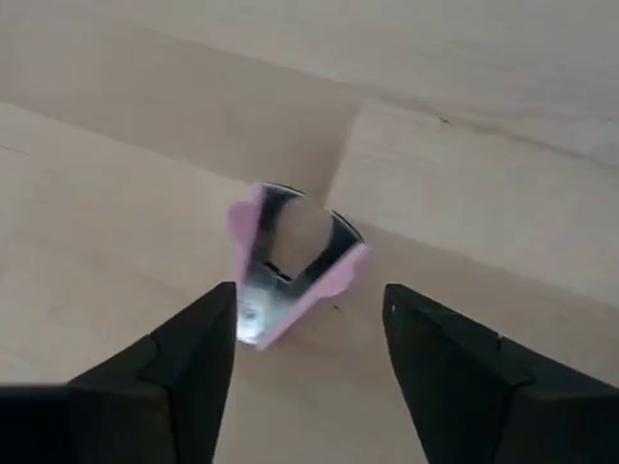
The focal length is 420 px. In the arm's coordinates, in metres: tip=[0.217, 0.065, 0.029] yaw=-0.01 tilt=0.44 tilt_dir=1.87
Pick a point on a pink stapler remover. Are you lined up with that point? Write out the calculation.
Pink stapler remover: pixel (290, 263)
Going straight down, the gripper lands at: (320, 292)
Gap right in the picture ≈ -0.010 m
Gap up in the picture ≈ 0.010 m
Picture right, in the arm's axes = (cos(yaw), sin(yaw)) = (cos(-0.01), sin(-0.01)) = (1.000, -0.010)
Picture up, in the arm's axes = (-sin(yaw), cos(yaw)) = (0.010, 1.000)
Move = gap right · picture right + gap up · picture up = -0.010 · (1.000, -0.010) + 0.010 · (0.010, 1.000) = (-0.010, 0.010) m
Goal = tip + move = (0.217, 0.065) + (-0.010, 0.010) = (0.207, 0.075) m
Length of the move = √((-0.010)² + 0.010²) = 0.014 m
Lined up (within 0.02 m)? 0.014 < 0.02, so yes
